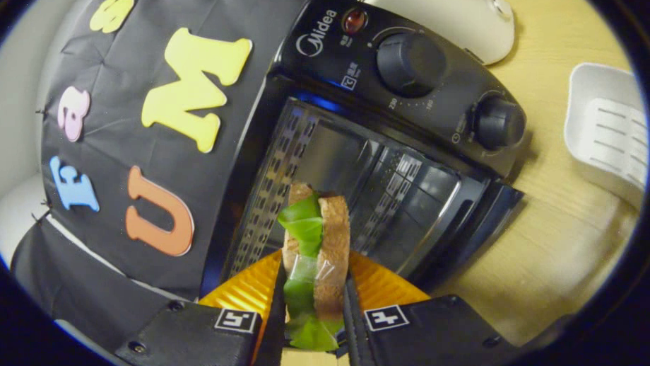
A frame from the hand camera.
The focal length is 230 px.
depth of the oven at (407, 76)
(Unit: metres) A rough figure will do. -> About 0.08 m from the camera.
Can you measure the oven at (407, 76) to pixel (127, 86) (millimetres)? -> Close to 804 mm.
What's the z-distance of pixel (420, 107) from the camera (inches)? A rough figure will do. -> 4 in.
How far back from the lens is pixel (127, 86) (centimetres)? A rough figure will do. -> Approximately 45 cm.
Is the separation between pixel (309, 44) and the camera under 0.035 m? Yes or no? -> no
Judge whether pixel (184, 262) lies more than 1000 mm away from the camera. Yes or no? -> no
